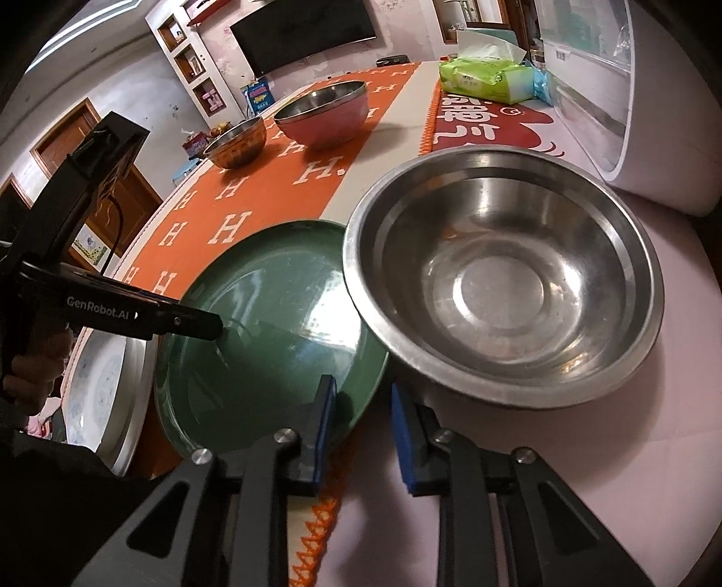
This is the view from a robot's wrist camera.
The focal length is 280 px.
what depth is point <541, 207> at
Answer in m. That's 0.131 m.
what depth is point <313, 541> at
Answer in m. That's 0.095 m.
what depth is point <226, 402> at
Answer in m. That's 0.141 m.
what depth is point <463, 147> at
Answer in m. That's 0.138 m.
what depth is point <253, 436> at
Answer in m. That's 0.125 m.
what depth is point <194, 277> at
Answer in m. That's 0.235 m.
